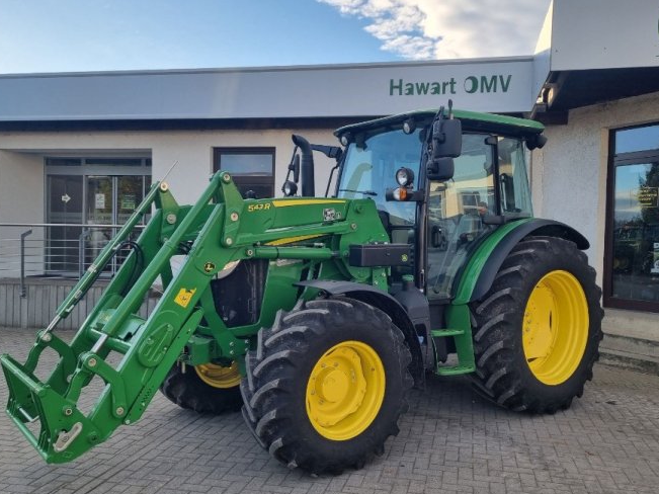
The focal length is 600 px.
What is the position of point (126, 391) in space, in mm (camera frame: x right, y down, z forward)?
(-1172, 832, 3480)

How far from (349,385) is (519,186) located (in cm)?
273

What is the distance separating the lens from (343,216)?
4533 millimetres

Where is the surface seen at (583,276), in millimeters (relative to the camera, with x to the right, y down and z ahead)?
(2272, 267, 5318)

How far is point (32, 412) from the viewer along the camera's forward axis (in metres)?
3.74

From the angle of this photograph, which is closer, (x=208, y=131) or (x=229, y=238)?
(x=229, y=238)

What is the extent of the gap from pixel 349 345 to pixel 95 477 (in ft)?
5.89

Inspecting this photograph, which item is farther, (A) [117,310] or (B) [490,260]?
(B) [490,260]

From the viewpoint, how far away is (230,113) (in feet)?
32.3

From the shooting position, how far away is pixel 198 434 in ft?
15.1

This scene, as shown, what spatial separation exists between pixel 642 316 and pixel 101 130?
9146 millimetres

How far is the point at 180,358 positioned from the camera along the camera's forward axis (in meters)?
4.30

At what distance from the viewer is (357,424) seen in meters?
3.92

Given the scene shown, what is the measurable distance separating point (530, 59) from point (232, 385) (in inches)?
259

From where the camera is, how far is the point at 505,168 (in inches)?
212

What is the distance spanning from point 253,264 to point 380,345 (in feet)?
3.59

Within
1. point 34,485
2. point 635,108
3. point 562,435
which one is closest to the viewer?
point 34,485

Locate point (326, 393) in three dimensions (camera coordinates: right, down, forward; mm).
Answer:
(-19, 943, 3861)

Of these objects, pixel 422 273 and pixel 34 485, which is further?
pixel 422 273

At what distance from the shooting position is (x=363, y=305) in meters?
3.92

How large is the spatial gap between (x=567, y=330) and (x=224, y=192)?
338 centimetres

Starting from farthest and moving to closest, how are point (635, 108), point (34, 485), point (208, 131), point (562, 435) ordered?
point (208, 131) > point (635, 108) > point (562, 435) > point (34, 485)

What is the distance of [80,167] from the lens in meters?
12.3
